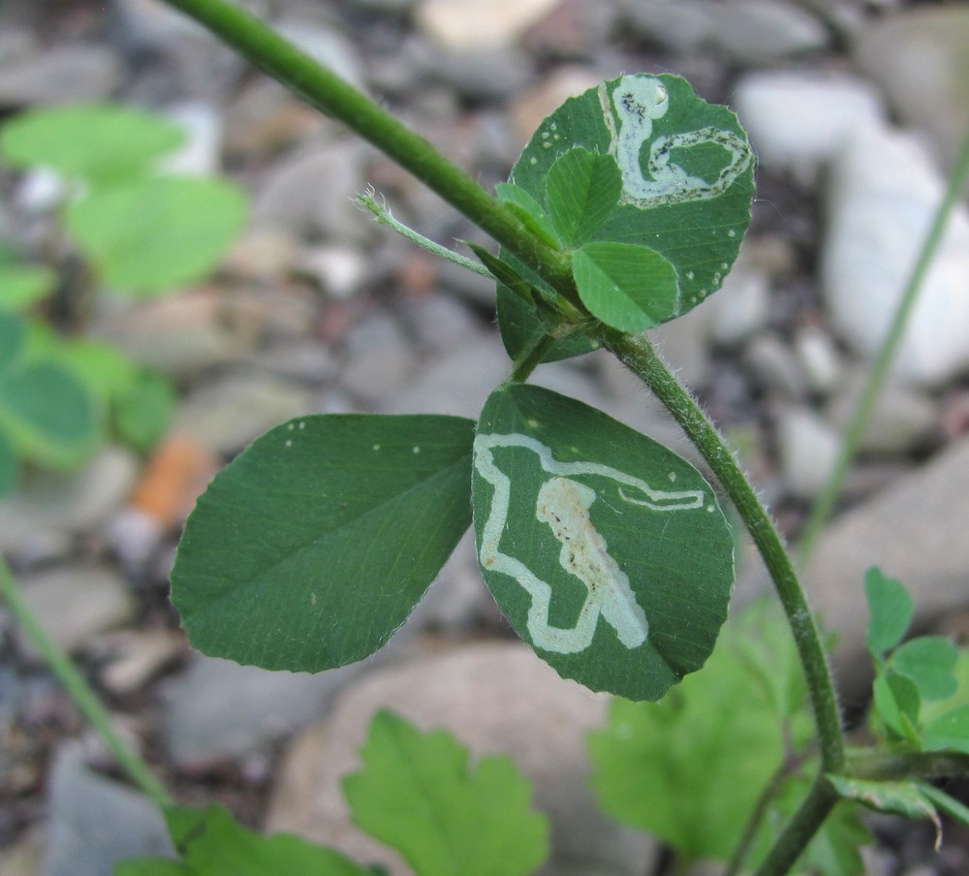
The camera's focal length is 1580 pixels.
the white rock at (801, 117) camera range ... 0.190 m.
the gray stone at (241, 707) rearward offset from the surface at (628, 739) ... 0.025 m.
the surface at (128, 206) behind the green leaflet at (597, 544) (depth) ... 0.100 m.
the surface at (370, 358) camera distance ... 0.171 m.
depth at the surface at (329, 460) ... 0.079 m.
